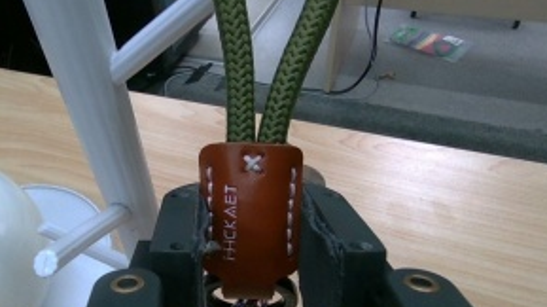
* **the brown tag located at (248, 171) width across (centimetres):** 1.9
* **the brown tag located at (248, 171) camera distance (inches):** 3.4
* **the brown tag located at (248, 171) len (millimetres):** 33
